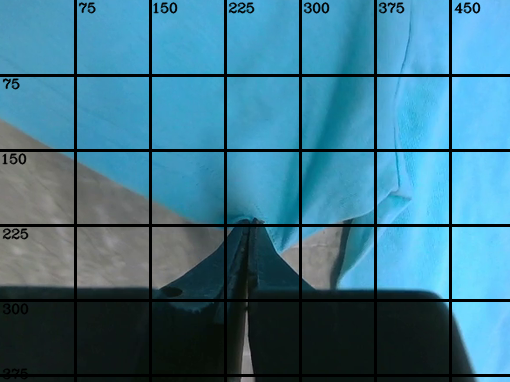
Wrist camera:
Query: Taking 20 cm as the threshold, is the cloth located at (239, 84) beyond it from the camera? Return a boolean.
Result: False
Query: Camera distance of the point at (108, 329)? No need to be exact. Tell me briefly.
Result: It's 3 cm away.
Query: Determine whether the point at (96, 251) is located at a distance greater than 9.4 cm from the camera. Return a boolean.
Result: True
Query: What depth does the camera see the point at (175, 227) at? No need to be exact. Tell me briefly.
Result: The depth is 15 cm.
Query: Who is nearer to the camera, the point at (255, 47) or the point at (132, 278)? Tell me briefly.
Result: The point at (255, 47), I think.
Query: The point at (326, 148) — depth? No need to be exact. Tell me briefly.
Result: About 15 cm.
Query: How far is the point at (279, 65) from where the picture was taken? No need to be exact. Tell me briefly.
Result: It's roughly 14 cm from the lens.
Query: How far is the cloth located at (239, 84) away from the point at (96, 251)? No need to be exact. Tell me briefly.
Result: Approximately 10 cm.
